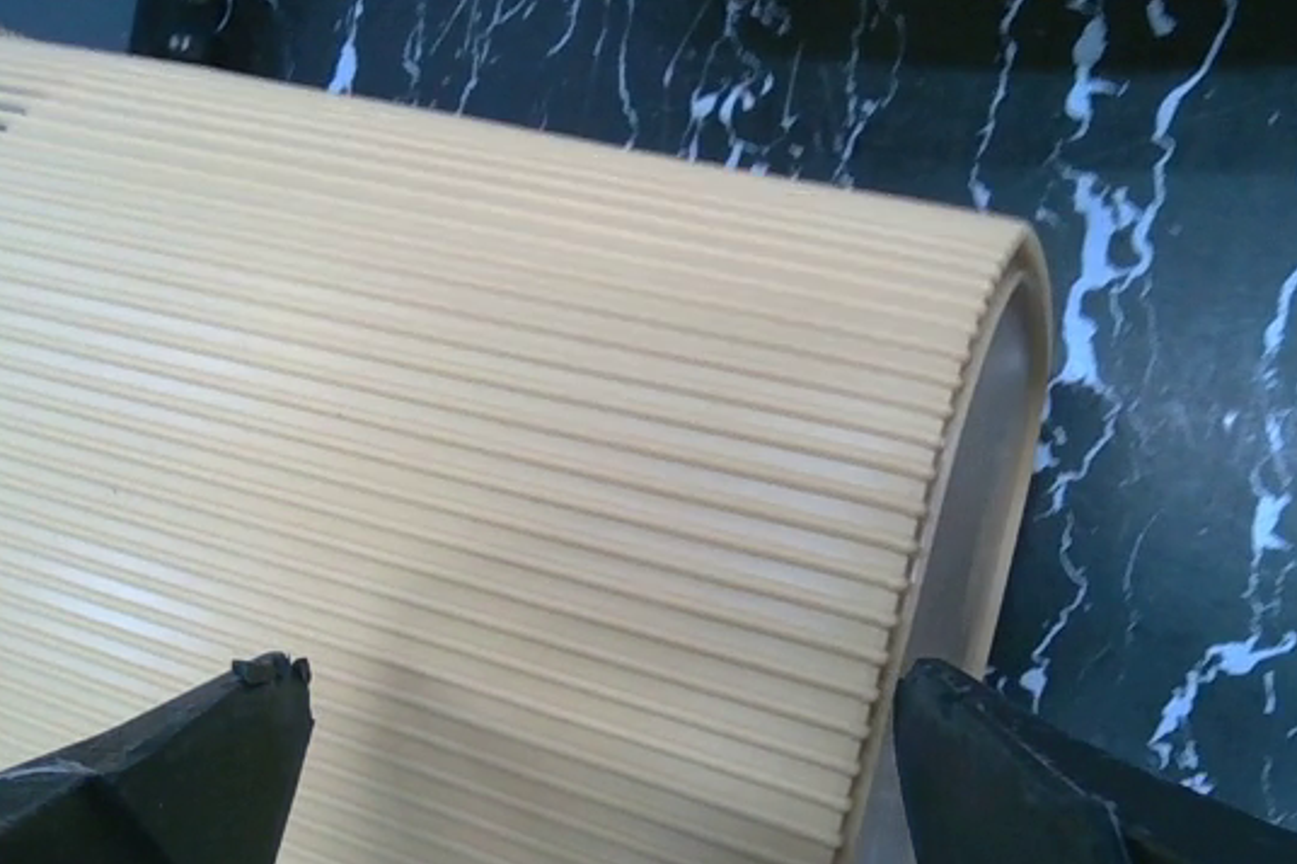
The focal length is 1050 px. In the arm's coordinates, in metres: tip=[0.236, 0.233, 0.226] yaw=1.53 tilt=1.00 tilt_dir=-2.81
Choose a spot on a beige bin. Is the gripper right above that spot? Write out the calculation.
Beige bin: pixel (165, 369)
Spot straight below the gripper: (599, 678)
Gap right in the picture: about -0.071 m
Gap up in the picture: about 0.049 m
Picture right, in the arm's axes = (cos(yaw), sin(yaw)) = (cos(1.53), sin(1.53)) = (0.041, 0.999)
Picture up, in the arm's axes = (-sin(yaw), cos(yaw)) = (-0.999, 0.041)
Move = gap right * picture right + gap up * picture up = -0.071 * (0.041, 0.999) + 0.049 * (-0.999, 0.041) = (-0.052, -0.069) m
Target = tip + move = (0.236, 0.233) + (-0.052, -0.069) = (0.184, 0.164) m
Distance to move = sqrt((-0.052)^2 + (-0.069)^2) = 0.086 m
Lined up (within 0.02 m)? 0.086 >= 0.02, so no
